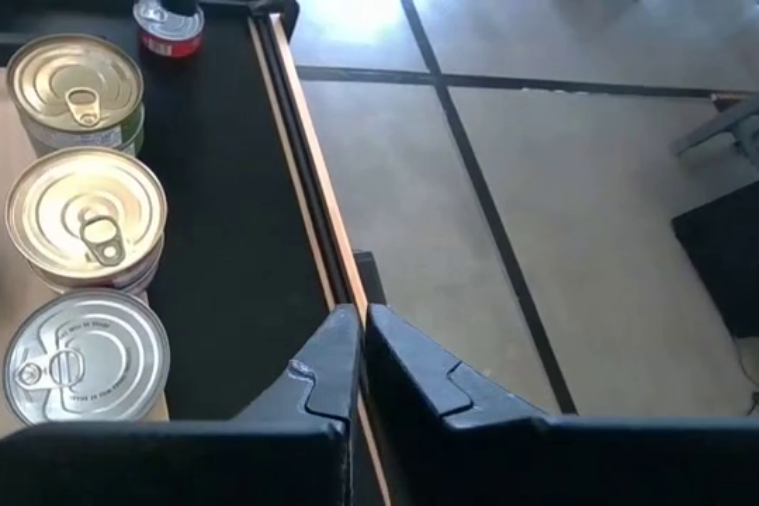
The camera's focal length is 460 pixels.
Between the gold-lidded tin at pixel x=73, y=76 and the gold tin at pixel x=86, y=198, the distance is 115 millimeters.
The real-world width of the gold pull-tab lid at pixel x=99, y=232 is close to 18 millimeters.
The gold pull-tab lid at pixel x=99, y=232 and the gold-lidded tin at pixel x=73, y=76 differ in depth, and the closer of them is the gold pull-tab lid.
